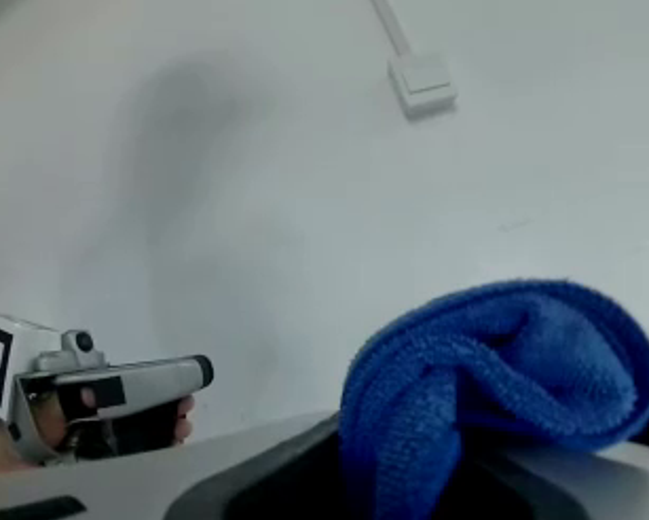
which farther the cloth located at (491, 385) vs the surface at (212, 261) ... The surface at (212, 261).
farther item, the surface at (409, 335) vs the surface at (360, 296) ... The surface at (360, 296).
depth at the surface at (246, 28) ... 0.489 meters.
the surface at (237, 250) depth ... 0.495 meters.
